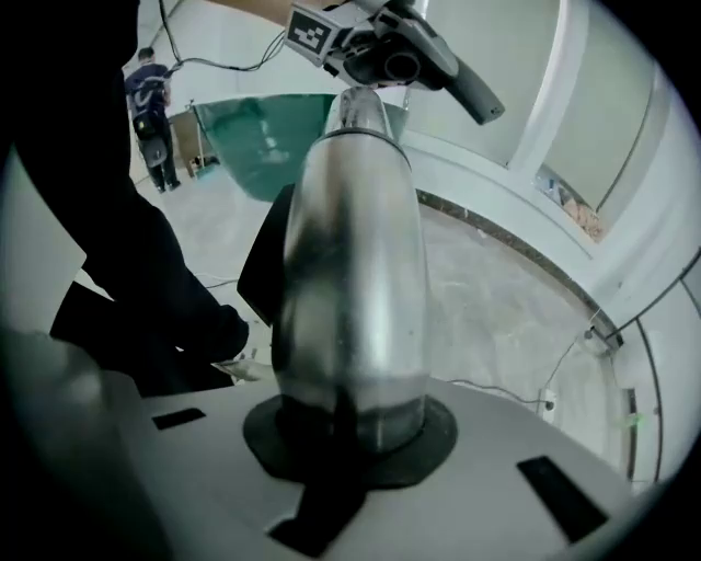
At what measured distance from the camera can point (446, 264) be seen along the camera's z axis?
2.337 ft

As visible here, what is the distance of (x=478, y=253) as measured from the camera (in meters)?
0.82

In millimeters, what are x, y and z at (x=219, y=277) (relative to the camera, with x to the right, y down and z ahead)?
(-516, -10, 532)

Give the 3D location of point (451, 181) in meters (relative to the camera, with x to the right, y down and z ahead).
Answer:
(0.638, -0.650, 0.900)

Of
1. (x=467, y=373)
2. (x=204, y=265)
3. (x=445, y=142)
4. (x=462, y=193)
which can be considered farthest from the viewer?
(x=462, y=193)

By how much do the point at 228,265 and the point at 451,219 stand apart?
1324 millimetres

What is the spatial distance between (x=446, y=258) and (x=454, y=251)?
98 millimetres

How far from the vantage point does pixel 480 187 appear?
0.83m

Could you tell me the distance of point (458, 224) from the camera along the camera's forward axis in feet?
3.29

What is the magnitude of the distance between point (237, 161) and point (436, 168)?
1168 millimetres

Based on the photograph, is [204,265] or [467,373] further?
[204,265]

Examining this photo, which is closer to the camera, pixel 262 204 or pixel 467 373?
pixel 467 373

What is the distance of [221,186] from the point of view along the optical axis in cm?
103.5

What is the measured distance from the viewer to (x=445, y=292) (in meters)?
0.61

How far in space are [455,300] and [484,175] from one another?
34.07 inches

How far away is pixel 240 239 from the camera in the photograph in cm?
67.1

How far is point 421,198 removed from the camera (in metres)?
1.08
